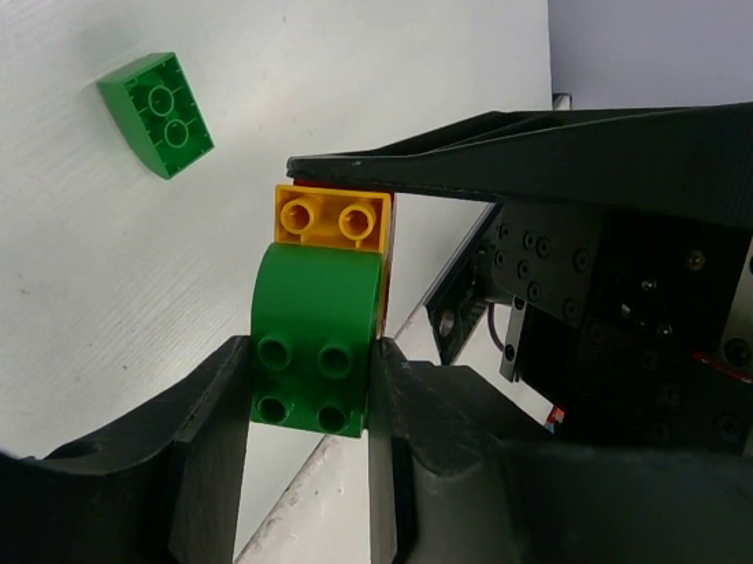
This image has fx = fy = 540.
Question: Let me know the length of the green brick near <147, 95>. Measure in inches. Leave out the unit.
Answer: 2.0

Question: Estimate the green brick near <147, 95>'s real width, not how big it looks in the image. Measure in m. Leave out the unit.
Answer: 0.036

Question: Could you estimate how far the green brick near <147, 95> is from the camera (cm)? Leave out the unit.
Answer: 23.2

